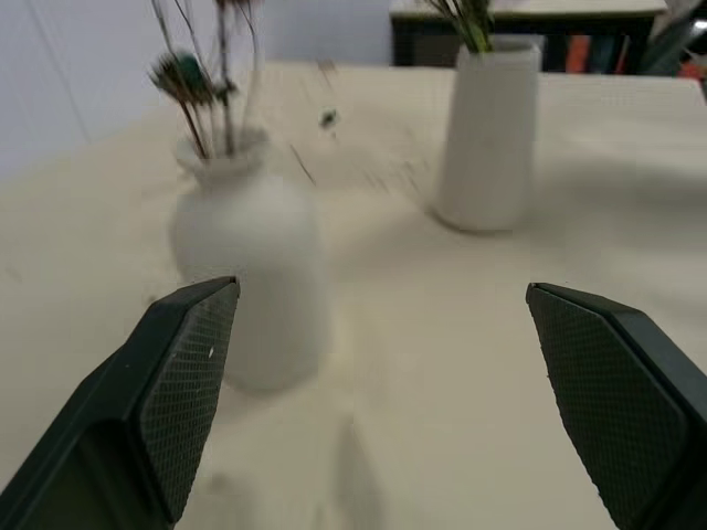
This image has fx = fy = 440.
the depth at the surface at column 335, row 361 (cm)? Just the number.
26.1
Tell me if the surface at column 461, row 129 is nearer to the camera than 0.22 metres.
no
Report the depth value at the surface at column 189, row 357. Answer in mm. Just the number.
73
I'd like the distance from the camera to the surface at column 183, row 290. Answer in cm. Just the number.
8.8
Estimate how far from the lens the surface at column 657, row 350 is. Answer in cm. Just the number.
6.7
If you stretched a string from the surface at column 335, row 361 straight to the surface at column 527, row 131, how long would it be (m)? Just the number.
0.215
